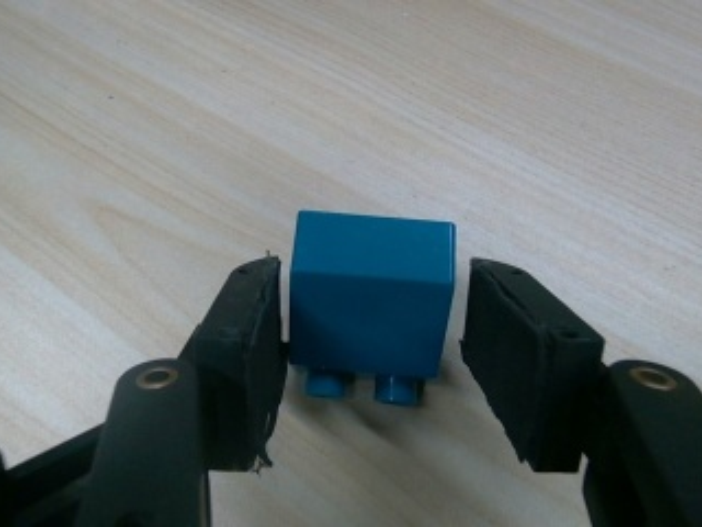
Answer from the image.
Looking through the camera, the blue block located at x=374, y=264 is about 8.6 cm away.
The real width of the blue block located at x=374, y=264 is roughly 2.9 cm.
